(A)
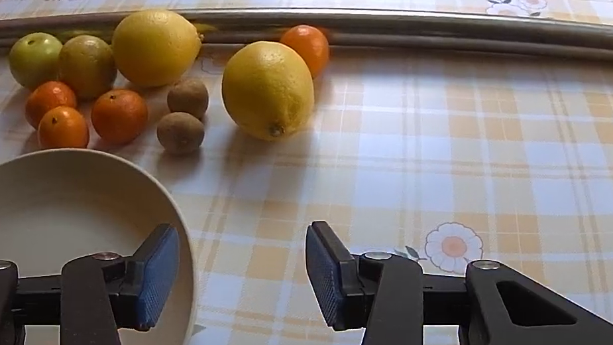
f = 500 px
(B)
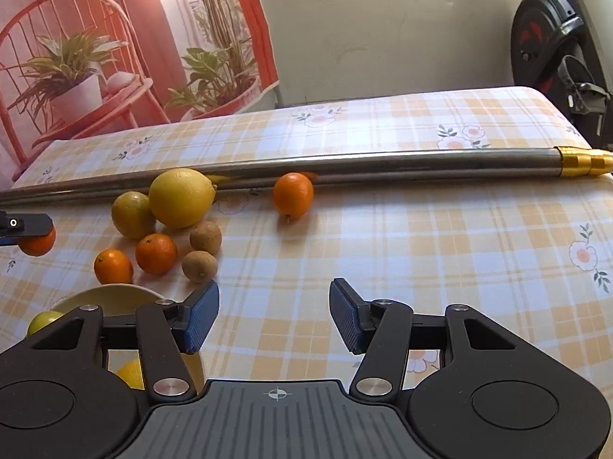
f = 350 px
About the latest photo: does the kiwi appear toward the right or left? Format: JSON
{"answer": "left"}

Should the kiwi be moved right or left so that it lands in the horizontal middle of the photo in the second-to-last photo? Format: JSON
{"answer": "right"}

